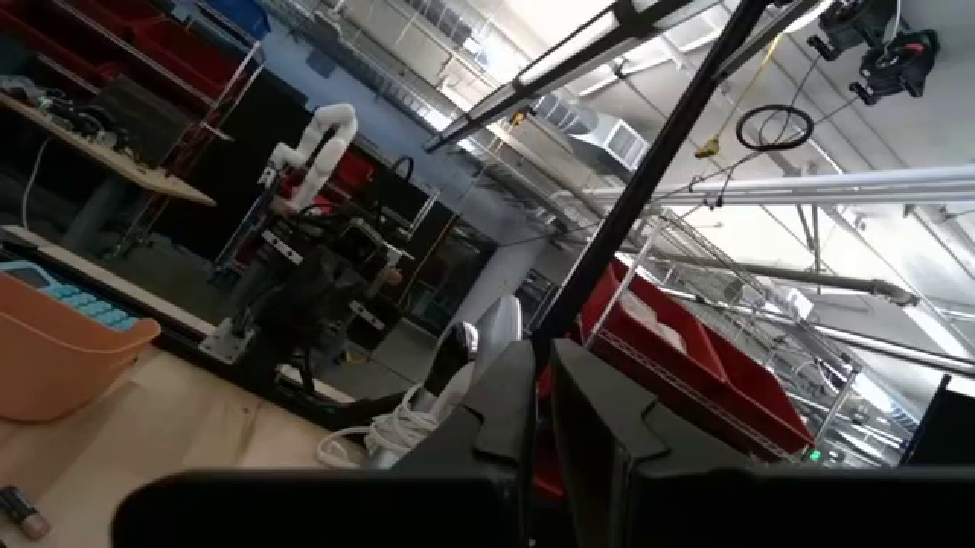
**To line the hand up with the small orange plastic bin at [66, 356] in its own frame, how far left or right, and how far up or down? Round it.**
35 centimeters to the left; 13 centimeters down

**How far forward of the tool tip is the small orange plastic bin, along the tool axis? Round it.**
Around 24 centimeters

